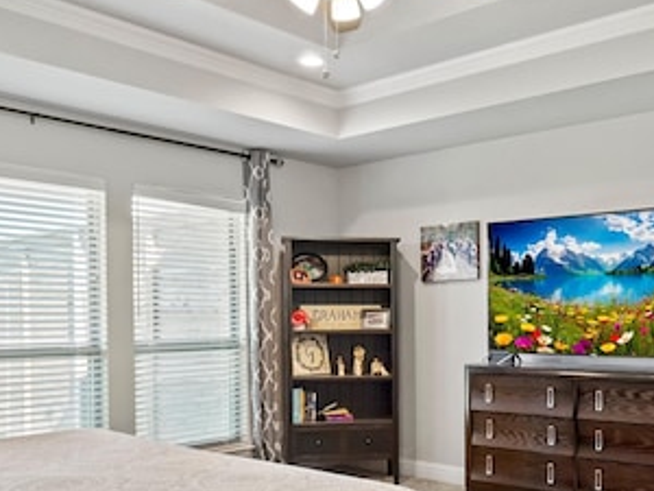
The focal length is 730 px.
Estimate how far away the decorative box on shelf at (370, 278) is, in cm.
530.5
